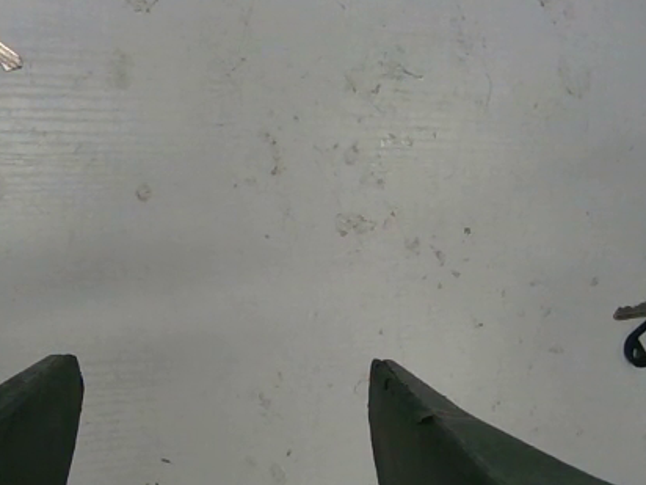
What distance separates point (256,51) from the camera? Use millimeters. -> about 297 mm
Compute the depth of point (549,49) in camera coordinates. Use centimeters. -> about 37.2 cm
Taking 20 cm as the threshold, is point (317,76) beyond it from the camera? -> yes
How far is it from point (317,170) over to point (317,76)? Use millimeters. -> about 42 mm
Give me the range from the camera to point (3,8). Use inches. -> about 9.8 in
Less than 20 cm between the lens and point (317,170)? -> no
